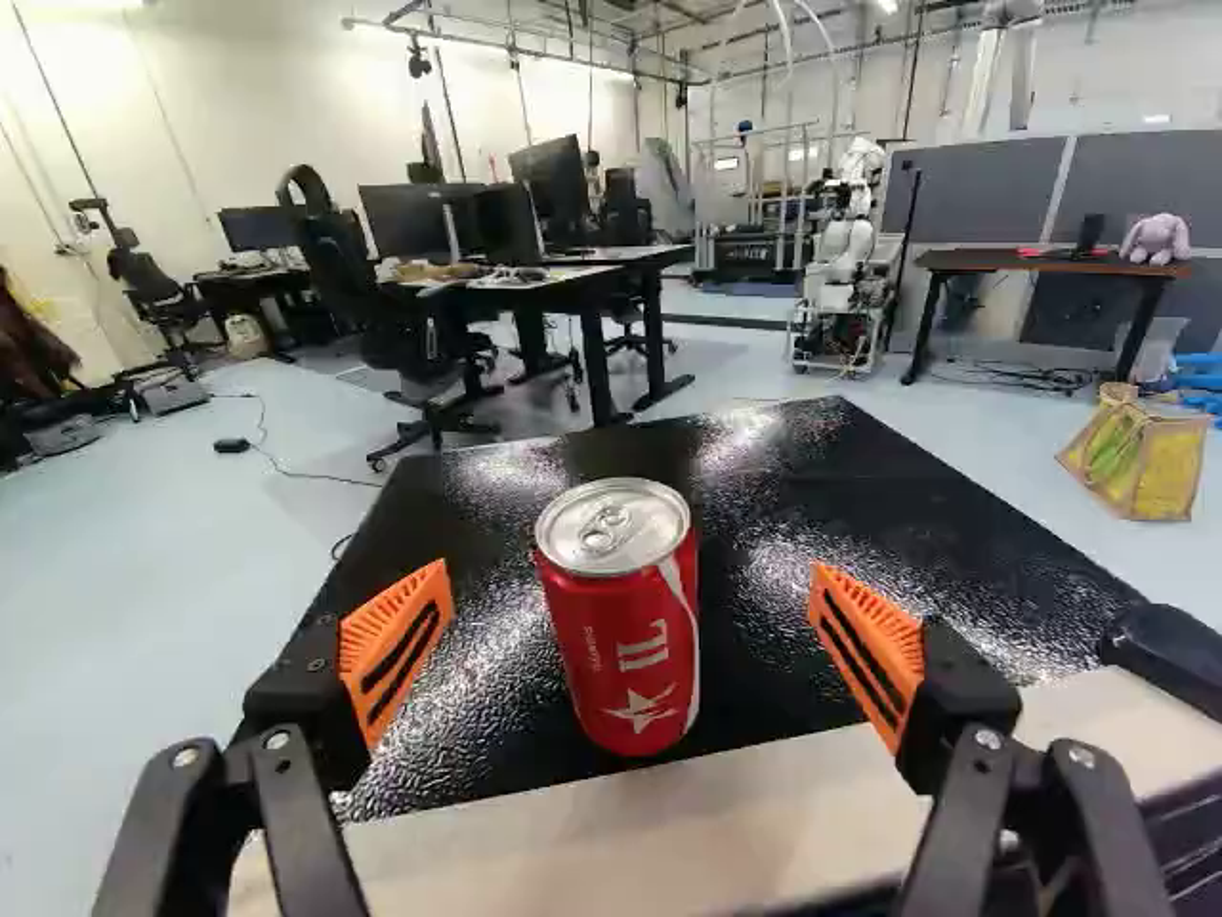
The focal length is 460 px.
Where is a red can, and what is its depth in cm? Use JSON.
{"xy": [621, 633], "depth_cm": 15.3}
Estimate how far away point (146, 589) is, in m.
1.535
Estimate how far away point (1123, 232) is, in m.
2.272
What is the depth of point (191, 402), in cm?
337.7
